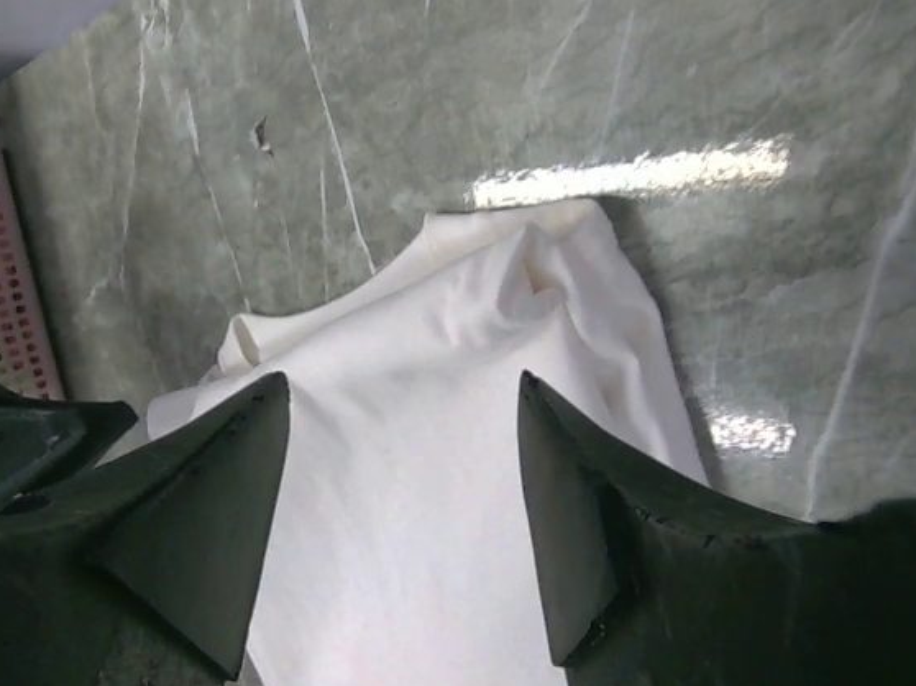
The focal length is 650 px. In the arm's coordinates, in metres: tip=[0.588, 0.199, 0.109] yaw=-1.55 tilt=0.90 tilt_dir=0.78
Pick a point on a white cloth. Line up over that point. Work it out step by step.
White cloth: pixel (526, 304)
Going straight down, the gripper lands at: (533, 332)
Gap right in the picture ≈ 0.000 m
Gap up in the picture ≈ 0.010 m
Picture right, in the arm's axes = (cos(yaw), sin(yaw)) = (cos(-1.55), sin(-1.55)) = (0.021, -1.000)
Picture up, in the arm's axes = (-sin(yaw), cos(yaw)) = (1.000, 0.021)
Move = gap right × picture right + gap up × picture up = 0.000 × (0.021, -1.000) + 0.010 × (1.000, 0.021) = (0.010, 0.000) m
Goal = tip + move = (0.588, 0.199) + (0.010, 0.000) = (0.598, 0.199) m
Distance to move = √(0.010² + 0.000²) = 0.010 m
Already lined up (within 0.02 m)? 0.010 < 0.02, so yes
